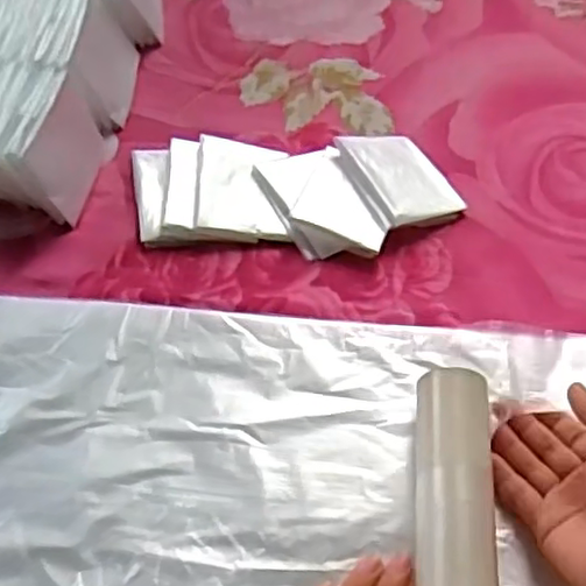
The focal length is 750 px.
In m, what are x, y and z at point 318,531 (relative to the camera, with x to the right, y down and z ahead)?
(0.013, 0.125, 0.387)

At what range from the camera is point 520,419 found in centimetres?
41.0

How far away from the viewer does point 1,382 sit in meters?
0.43

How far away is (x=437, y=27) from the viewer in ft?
2.11

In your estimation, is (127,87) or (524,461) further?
(127,87)

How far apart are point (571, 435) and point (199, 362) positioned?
0.21m

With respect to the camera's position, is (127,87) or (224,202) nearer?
(224,202)

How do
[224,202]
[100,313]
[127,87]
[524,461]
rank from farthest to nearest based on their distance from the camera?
[127,87] > [224,202] > [100,313] > [524,461]

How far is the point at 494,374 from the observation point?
1.399 feet

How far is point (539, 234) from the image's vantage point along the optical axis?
0.51m

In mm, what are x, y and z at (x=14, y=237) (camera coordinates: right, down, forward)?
(-180, -36, 504)

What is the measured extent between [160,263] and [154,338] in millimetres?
61

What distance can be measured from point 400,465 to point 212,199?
21.6cm

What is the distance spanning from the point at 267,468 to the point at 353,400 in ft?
0.21

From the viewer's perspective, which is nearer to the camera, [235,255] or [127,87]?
[235,255]

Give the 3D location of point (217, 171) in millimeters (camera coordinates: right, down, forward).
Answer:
(-51, -82, 521)

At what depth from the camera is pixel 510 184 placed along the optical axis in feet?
1.77

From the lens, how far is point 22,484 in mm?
398

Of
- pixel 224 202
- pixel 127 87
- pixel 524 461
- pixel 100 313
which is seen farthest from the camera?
pixel 127 87

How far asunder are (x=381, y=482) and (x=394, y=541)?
3.3 centimetres

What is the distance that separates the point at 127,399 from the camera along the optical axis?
42.8 cm

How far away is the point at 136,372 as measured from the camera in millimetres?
437

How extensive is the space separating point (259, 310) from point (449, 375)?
0.13m
